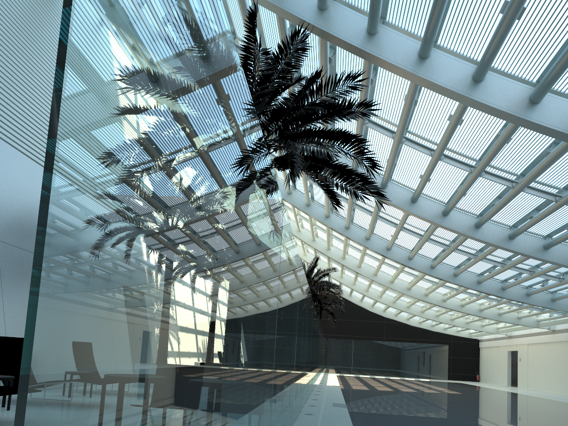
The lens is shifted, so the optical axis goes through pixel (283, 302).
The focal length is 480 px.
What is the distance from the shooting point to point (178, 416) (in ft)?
5.93

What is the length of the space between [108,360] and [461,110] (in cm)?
909

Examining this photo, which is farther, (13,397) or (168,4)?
(13,397)

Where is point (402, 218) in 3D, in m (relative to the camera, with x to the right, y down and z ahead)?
(3.82, -2.73, 15.59)

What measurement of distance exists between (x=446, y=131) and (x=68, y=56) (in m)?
9.84

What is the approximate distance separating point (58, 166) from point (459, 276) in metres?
20.0

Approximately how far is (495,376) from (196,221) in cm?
3533

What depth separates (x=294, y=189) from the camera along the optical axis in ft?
68.6

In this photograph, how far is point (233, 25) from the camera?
1140 cm

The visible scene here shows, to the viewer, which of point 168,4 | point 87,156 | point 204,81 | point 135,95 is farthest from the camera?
point 204,81

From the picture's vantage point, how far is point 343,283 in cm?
3207

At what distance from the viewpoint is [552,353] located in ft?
81.9

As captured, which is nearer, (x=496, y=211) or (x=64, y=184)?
(x=64, y=184)

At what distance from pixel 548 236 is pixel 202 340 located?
45.3ft

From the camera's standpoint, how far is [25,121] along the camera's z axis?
1230cm

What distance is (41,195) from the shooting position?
0.94 metres

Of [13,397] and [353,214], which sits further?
[353,214]

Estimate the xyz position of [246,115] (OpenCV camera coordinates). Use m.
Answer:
(-0.22, -1.10, 2.83)

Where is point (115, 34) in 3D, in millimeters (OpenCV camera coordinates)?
(-409, -652, 1172)

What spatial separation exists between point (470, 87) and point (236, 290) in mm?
6928

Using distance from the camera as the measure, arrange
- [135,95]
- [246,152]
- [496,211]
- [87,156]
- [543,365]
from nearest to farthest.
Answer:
[87,156] < [135,95] < [246,152] < [496,211] < [543,365]

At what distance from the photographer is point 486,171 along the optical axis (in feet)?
35.3

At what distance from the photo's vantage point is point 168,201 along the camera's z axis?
1.60 m
